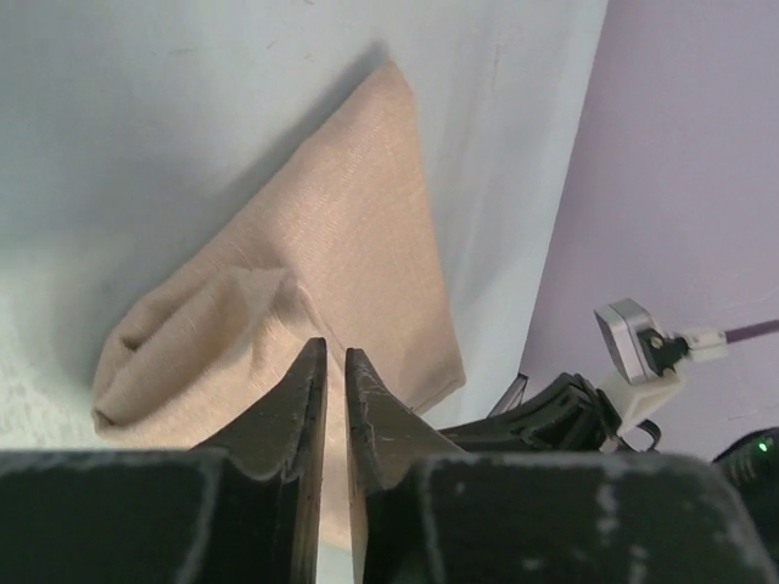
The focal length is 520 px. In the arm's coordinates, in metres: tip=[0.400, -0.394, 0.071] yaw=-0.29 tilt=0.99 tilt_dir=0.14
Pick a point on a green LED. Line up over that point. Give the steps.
Green LED: at (761, 447)
Spot straight below the gripper: (265, 326)
Error right in the picture ≈ 0.185 m
Error up in the picture ≈ -0.114 m
Picture right, in the arm's axes = (cos(yaw), sin(yaw)) = (cos(-0.29), sin(-0.29)) = (0.958, -0.286)
Picture up, in the arm's axes = (-sin(yaw), cos(yaw)) = (0.286, 0.958)
Move = error right × picture right + error up × picture up = 0.185 × (0.958, -0.286) + (-0.114) × (0.286, 0.958) = (0.145, -0.162) m
New position = tip + move = (0.400, -0.394) + (0.145, -0.162) = (0.545, -0.556) m
Length of the move = √(0.145² + (-0.162)²) = 0.217 m
Lined up already (within 0.02 m)? 0.217 ≥ 0.02, so no
